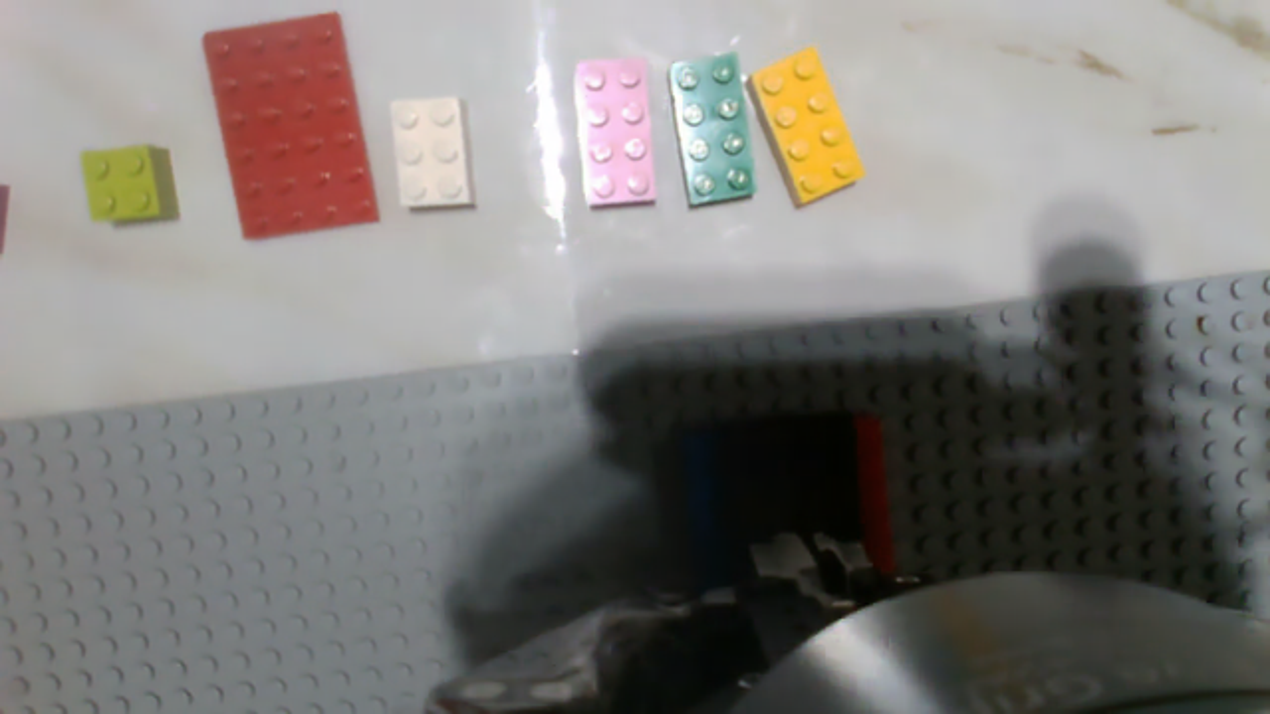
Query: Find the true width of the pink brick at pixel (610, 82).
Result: 1.6 centimeters
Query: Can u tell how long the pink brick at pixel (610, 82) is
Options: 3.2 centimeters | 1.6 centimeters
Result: 3.2 centimeters
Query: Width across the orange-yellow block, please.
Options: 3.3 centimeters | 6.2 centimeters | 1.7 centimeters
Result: 1.7 centimeters
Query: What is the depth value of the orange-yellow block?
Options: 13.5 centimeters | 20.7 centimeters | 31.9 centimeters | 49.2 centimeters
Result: 20.7 centimeters
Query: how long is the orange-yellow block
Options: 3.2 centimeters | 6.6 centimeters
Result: 3.2 centimeters
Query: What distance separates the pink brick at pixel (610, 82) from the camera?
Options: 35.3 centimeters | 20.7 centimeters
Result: 20.7 centimeters
